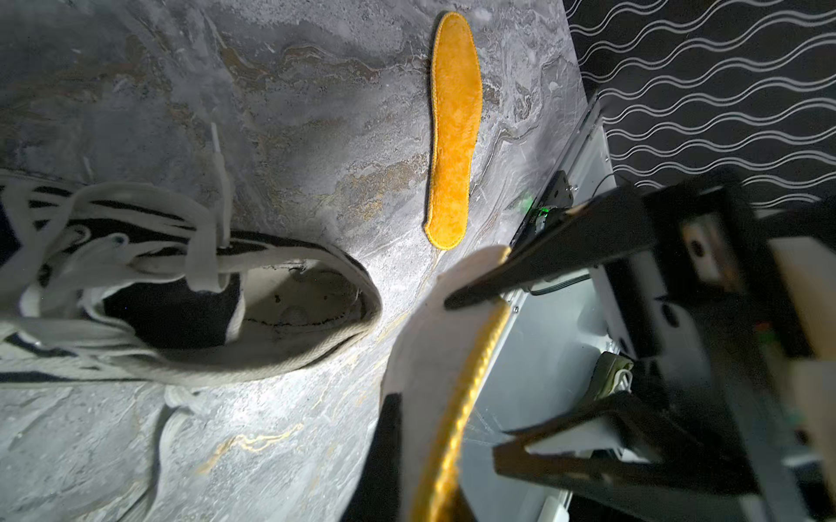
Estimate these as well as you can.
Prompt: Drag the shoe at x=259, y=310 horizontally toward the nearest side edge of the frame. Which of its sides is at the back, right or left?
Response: Right.

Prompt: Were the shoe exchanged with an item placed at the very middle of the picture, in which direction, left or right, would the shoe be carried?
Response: Right.

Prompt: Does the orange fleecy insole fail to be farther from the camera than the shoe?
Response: No.

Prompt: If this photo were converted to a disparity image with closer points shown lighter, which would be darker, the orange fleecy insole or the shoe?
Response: The orange fleecy insole.

